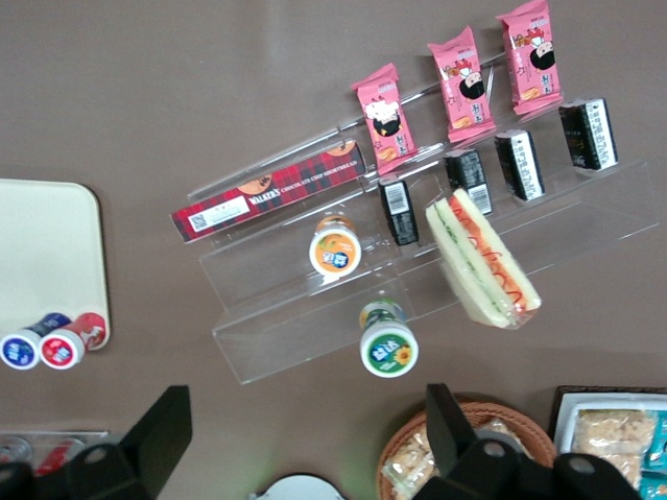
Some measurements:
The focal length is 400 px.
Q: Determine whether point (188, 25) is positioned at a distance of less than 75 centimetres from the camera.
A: yes
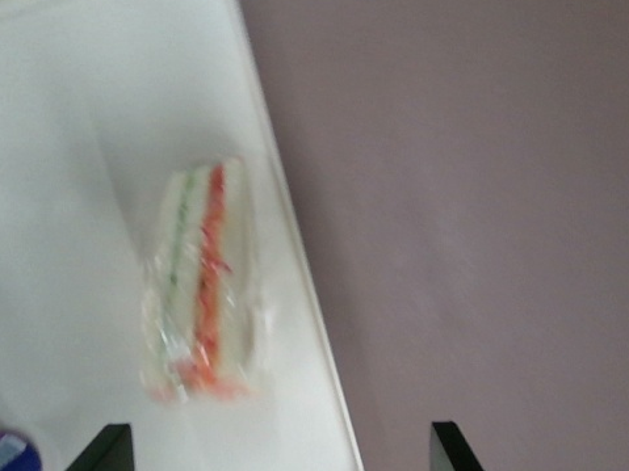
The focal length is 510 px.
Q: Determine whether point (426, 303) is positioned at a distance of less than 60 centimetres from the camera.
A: yes
